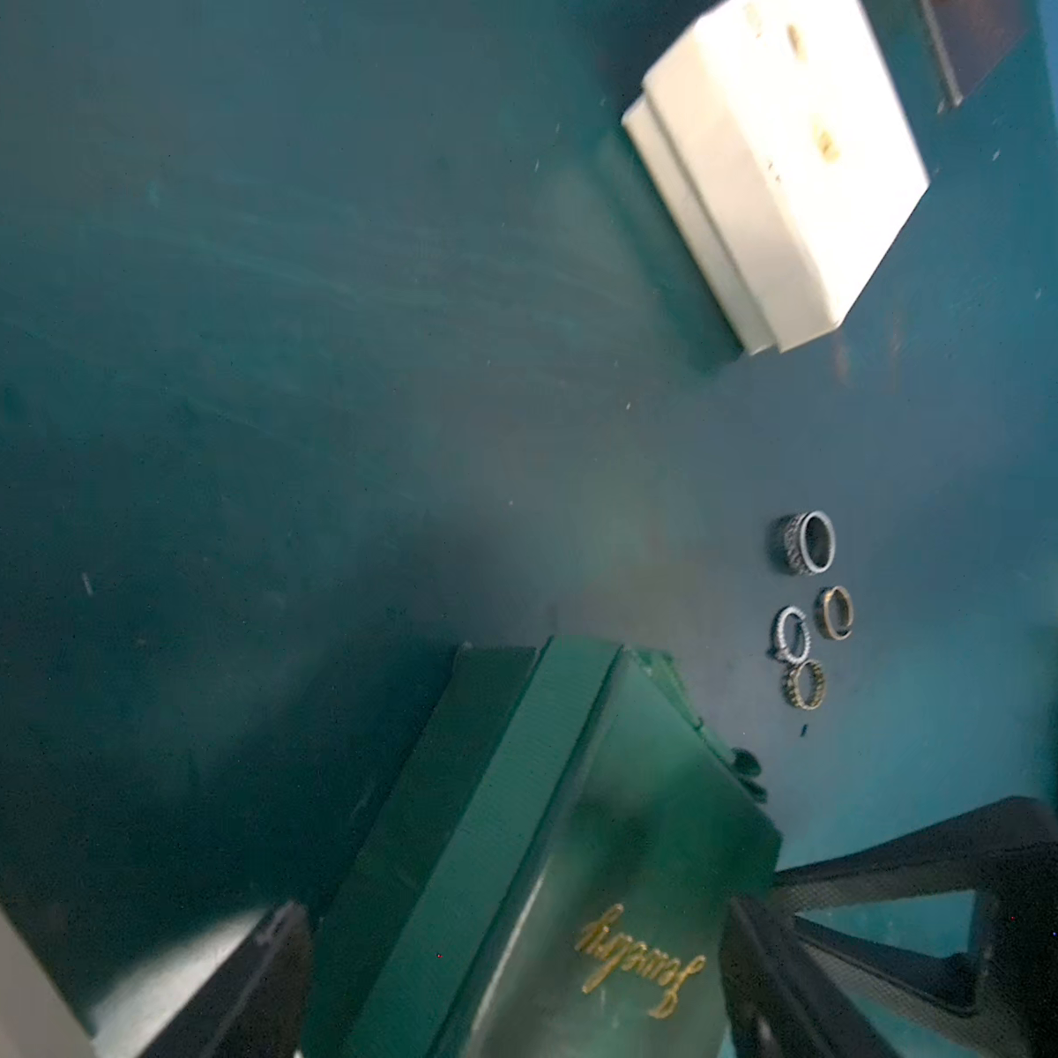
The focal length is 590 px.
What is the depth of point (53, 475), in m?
0.105
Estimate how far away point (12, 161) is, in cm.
10.4
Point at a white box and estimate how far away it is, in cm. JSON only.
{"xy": [770, 134], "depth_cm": 16.3}
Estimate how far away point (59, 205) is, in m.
0.107
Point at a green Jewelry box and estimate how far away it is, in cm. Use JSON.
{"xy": [569, 835], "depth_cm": 10.1}
